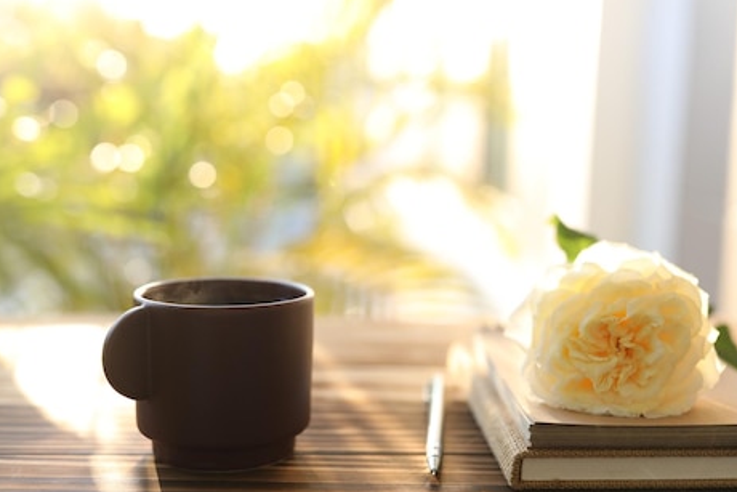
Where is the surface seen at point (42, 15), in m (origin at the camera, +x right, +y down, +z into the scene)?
(-0.76, -0.54, 2.12)

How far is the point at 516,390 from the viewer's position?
0.52 m

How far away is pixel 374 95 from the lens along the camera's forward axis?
7.32ft

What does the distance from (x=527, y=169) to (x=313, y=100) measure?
584 millimetres

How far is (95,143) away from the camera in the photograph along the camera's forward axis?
208cm

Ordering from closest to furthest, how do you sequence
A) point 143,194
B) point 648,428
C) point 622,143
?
point 648,428
point 622,143
point 143,194

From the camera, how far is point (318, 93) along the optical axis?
217 cm

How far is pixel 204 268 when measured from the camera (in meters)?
2.12

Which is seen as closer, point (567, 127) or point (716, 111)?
point (716, 111)

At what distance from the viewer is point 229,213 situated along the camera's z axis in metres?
2.14

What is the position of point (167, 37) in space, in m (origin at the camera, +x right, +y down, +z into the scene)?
(-0.48, -0.50, 2.16)

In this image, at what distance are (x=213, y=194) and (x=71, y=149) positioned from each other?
0.33m

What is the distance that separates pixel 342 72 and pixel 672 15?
947mm

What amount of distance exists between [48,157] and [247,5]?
2.00ft

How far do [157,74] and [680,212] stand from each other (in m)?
1.30

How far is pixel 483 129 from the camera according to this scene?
2649mm

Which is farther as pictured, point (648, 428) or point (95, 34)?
point (95, 34)

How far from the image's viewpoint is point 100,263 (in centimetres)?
205

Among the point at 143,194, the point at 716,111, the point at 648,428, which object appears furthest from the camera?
the point at 143,194

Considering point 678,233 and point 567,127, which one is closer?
point 678,233

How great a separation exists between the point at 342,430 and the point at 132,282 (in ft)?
5.33

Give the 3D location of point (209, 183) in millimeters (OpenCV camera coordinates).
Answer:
(-384, -151, 2158)

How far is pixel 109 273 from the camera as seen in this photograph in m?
2.07
